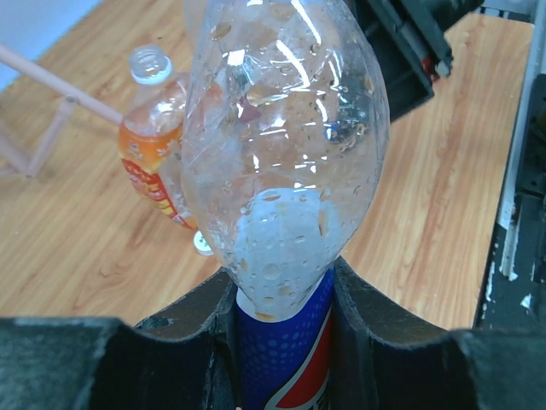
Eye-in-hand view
**In the actual world, the spot at (165, 197) is how far from the Pepsi bottle at (286, 154)? Answer in millimetres. Return JSON.**
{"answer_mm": 298}

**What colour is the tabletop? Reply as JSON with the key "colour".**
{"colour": "light brown"}

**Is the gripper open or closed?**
Closed around a bottle

**Which sits further from the lens, the spot at (124, 88) or the spot at (102, 305)? Return JSON.**
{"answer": "spot at (124, 88)"}

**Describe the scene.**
A black gripper holds a clear plastic bottle with a blue and red label, close to the camera. Behind it, another clear bottle with an orange and red label is on a wood-grain surface. Black equipment is visible at the top and along the right side.

